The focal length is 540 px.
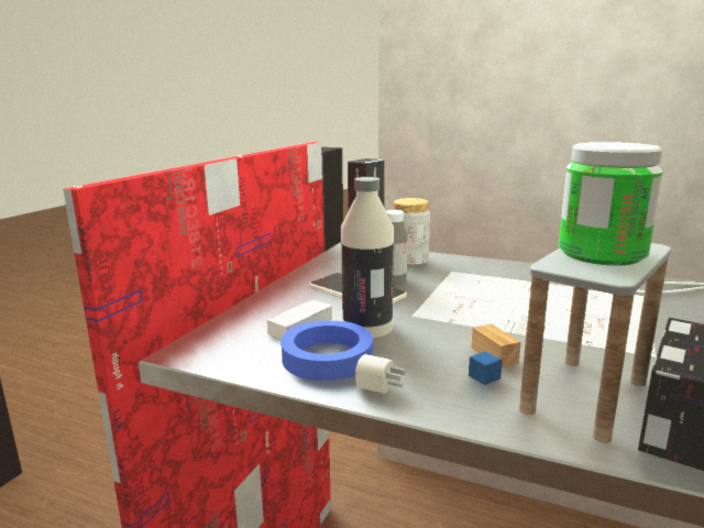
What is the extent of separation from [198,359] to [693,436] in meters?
0.50

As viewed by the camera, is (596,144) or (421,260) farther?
(421,260)

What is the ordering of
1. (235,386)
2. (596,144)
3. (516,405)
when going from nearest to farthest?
(596,144) → (516,405) → (235,386)

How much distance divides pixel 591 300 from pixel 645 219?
35.9 cm

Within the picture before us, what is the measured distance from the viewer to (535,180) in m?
1.16

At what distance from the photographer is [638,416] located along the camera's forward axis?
0.52 m

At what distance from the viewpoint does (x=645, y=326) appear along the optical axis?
0.55 metres

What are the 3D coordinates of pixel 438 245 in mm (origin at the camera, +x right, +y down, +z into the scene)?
(206, -43, 1294)

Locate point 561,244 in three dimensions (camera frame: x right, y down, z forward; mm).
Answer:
(195, -18, 507)

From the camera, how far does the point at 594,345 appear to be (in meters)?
0.66

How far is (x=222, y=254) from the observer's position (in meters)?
0.83

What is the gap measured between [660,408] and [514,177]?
2.627 ft

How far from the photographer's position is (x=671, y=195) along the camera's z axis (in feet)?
3.51

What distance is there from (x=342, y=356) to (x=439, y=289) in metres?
0.30

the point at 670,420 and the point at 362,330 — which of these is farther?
the point at 362,330

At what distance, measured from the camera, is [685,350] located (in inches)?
18.69

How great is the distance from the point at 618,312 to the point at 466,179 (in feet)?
2.67

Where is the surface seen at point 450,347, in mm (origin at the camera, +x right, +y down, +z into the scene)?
(119, 101, 658)

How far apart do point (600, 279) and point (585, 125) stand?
76.3cm

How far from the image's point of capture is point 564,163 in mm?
1131

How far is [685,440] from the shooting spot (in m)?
0.44

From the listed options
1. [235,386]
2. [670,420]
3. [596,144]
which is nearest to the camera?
[670,420]

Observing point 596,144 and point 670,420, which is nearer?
point 670,420
